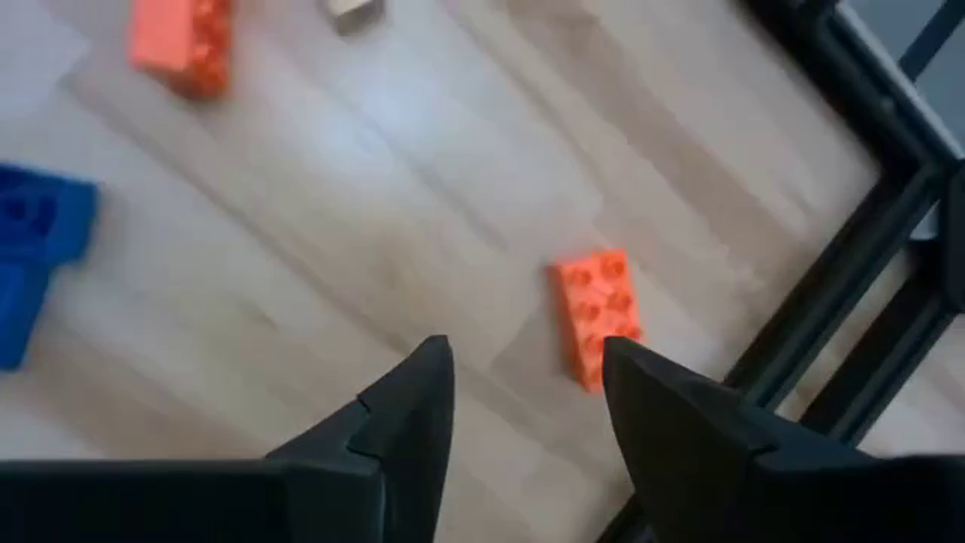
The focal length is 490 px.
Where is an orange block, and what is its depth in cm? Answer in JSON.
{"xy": [594, 281], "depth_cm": 22.6}
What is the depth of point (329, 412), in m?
0.23
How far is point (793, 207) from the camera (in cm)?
26.6
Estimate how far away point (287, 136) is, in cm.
21.3
